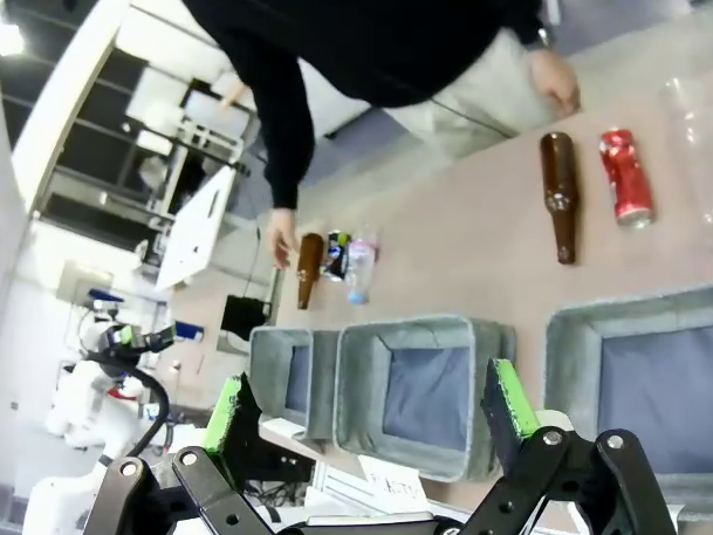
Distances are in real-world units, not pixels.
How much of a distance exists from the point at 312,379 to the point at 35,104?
516.2cm

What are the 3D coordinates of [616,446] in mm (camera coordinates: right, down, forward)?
(64, 44, 85)

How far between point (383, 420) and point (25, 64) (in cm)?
554.6

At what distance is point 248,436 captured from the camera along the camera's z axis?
12.3cm

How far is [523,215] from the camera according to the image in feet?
2.030

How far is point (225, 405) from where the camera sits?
0.402ft

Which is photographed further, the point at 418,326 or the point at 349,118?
the point at 349,118

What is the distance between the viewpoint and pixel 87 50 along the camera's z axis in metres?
4.006

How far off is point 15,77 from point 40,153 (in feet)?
3.452

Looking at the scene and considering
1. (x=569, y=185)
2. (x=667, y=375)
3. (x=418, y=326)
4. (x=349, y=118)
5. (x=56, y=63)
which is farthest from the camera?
(x=56, y=63)

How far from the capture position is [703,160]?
0.398m

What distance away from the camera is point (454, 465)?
570 millimetres

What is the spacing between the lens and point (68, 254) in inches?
173.65

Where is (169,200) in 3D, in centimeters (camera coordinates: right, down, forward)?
(-217.9, -78.6, 461.2)

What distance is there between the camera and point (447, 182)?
2.543 feet

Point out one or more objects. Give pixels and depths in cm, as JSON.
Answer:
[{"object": "basket", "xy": [637, 308], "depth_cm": 40.3}, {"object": "red can", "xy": [625, 177], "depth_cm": 44.8}]

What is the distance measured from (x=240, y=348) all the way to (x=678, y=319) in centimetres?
194.4

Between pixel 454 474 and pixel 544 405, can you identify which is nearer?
pixel 544 405
